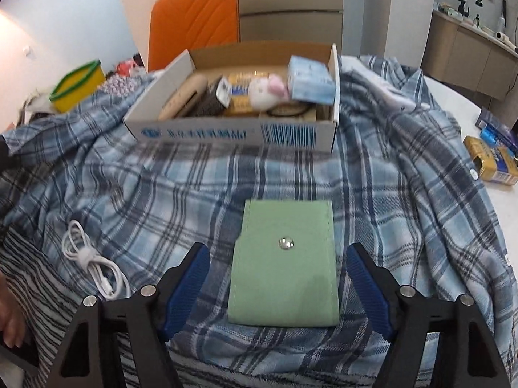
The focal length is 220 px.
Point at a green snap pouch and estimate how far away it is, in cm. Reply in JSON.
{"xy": [283, 268], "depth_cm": 14.2}
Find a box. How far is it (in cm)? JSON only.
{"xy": [234, 131], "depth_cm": 20.3}
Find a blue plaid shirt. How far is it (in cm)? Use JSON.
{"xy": [220, 188], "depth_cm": 19.3}
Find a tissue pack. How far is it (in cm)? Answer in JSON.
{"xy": [311, 79], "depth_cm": 18.6}
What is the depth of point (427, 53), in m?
0.918
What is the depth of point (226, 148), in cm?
22.0
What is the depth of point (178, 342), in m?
0.108
